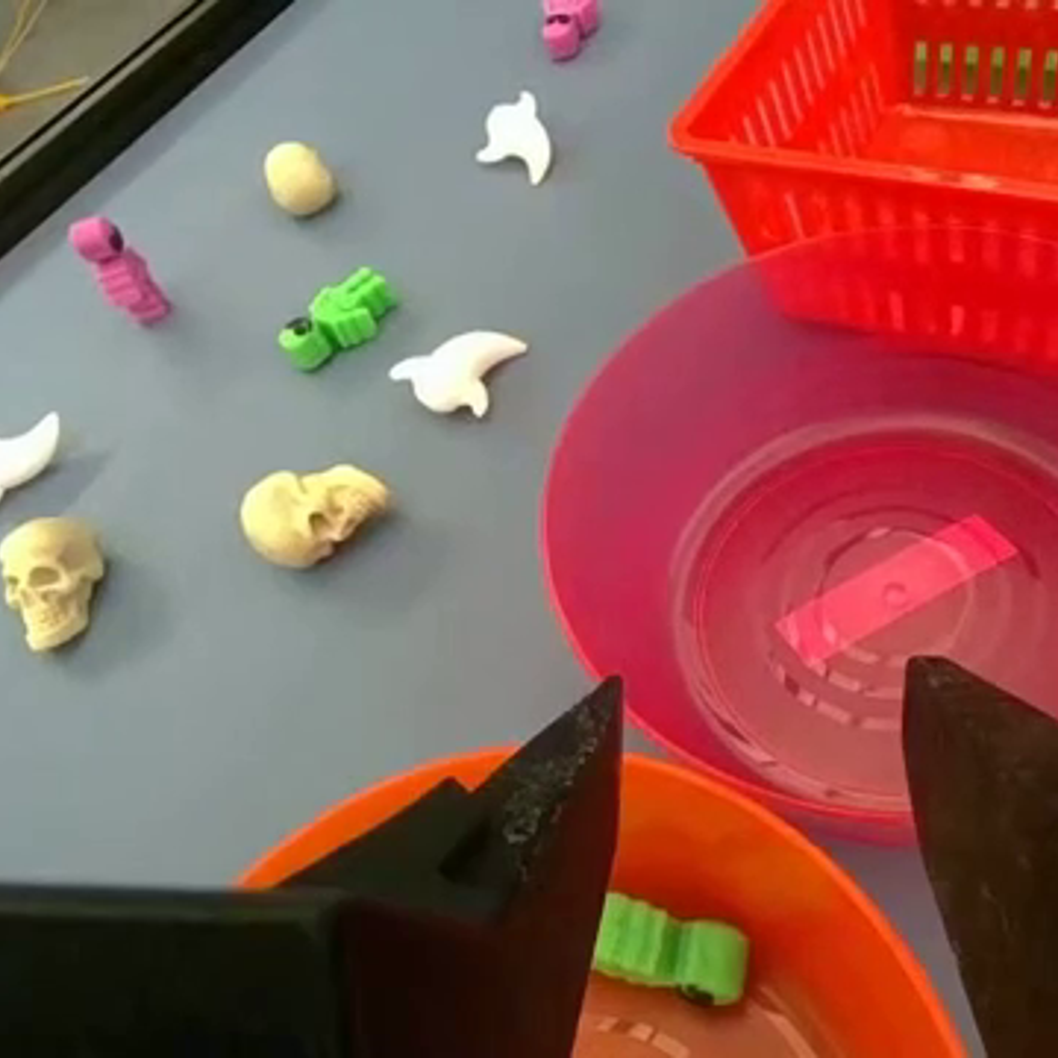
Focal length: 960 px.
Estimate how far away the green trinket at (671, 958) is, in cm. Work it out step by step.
Real size ≈ 1.1 cm
Edges: (664, 985), (682, 917)
Size in pixels = √((682 − 664)² + (985 − 917)²) = 70 px
Depth = focal length × real size / size in pixels = 960 × 1.1 / 70 = 15.1 cm
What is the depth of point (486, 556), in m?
0.222
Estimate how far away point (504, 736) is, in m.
0.196
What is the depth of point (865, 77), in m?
0.257
